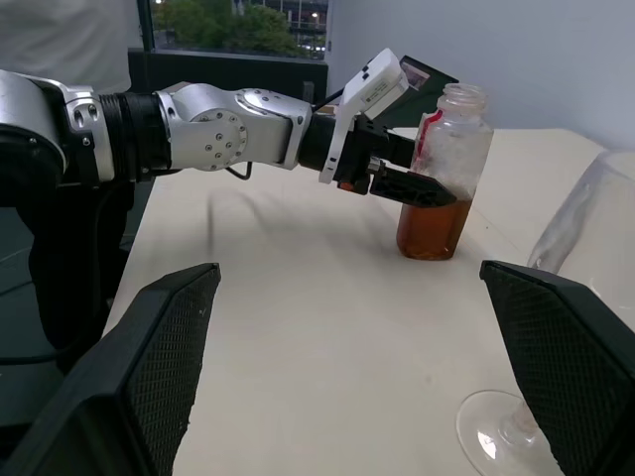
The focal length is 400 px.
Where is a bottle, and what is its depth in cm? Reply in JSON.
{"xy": [454, 136], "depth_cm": 31.2}
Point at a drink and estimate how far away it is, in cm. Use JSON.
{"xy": [429, 233], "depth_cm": 36.0}
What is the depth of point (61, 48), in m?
0.71
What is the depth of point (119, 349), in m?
0.06
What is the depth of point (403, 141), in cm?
36.0
